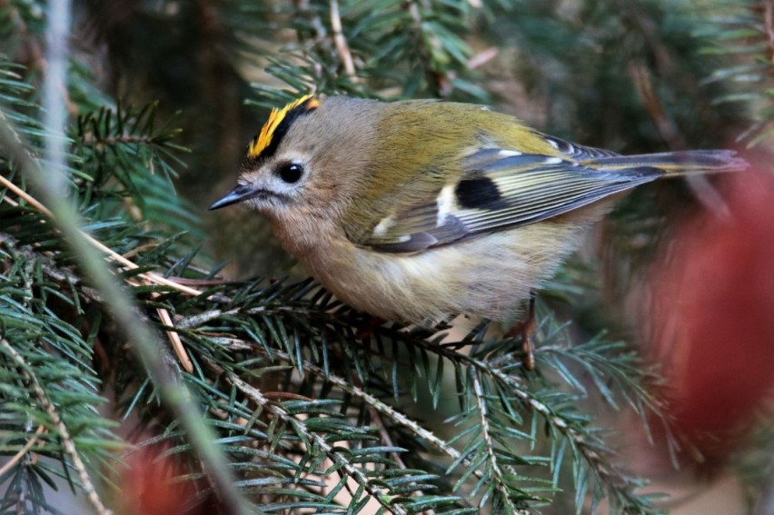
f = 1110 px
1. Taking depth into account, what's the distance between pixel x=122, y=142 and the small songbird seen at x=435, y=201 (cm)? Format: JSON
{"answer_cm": 5.1}
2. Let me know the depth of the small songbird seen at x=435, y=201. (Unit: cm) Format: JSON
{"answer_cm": 17.7}
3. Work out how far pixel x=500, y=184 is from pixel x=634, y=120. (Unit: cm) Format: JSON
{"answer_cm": 3.1}
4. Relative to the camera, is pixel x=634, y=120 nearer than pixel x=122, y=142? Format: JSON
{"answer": false}
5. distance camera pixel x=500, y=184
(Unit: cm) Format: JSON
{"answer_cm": 17.8}
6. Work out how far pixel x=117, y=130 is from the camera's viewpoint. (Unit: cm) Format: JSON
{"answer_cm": 15.1}
